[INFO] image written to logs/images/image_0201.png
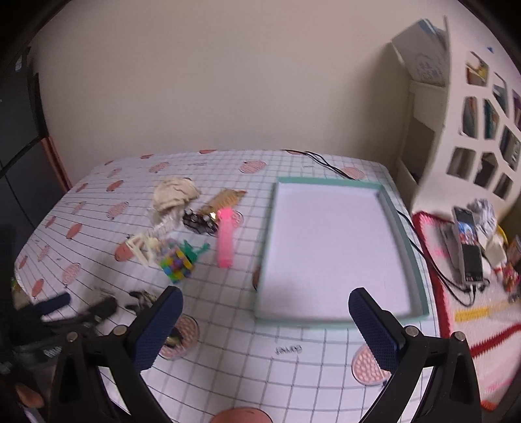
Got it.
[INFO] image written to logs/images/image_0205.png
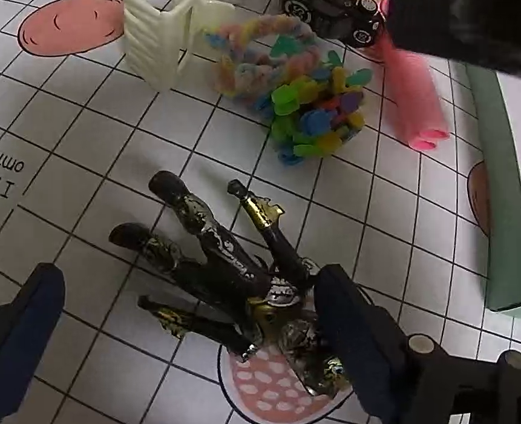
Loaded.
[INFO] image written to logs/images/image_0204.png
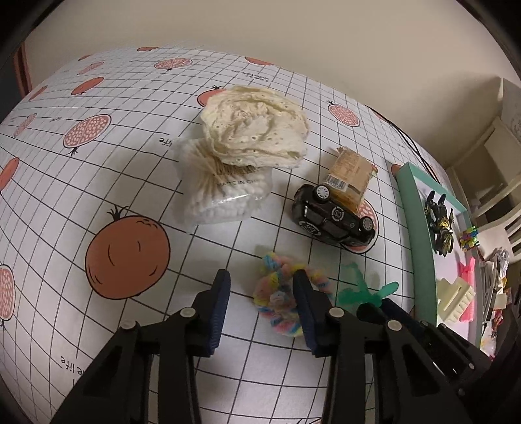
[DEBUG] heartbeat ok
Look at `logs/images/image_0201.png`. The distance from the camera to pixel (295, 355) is 197 mm.
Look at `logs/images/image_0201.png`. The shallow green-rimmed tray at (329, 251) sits 296 mm from the camera.
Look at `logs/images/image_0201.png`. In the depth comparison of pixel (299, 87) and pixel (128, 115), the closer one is pixel (299, 87).
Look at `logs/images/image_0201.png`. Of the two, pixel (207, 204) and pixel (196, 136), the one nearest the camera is pixel (207, 204).
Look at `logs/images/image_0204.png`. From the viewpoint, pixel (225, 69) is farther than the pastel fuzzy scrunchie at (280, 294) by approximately 146 mm.
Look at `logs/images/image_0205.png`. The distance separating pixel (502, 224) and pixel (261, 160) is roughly 143 mm.
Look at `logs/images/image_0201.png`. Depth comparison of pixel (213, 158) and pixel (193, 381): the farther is pixel (213, 158).
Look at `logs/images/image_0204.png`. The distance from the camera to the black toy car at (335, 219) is 136 mm.
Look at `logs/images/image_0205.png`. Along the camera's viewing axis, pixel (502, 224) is 180 mm out.
